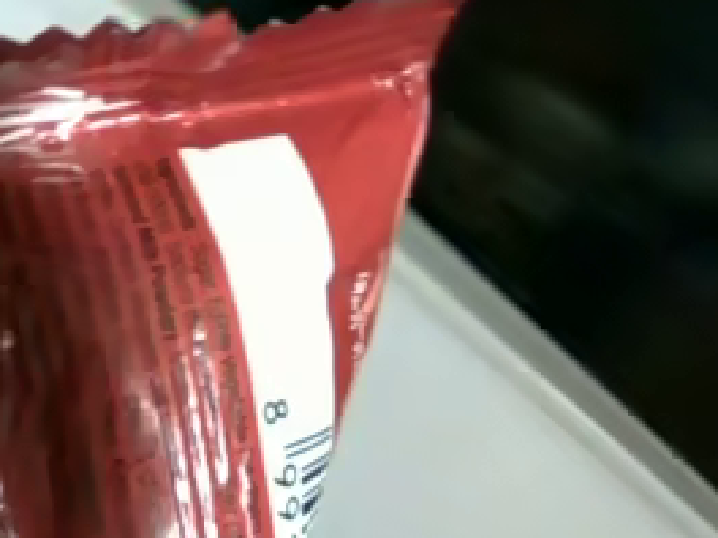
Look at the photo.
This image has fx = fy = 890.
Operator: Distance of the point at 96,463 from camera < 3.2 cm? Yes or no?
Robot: no
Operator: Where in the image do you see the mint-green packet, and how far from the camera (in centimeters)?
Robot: I can't answer that: there isn't a mint-green packet in the photo.
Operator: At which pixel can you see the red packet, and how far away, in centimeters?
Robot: 112,308, 6.0 cm
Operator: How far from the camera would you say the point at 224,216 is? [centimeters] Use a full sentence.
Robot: The distance between the camera and the point at 224,216 comes out to 6.5 cm.
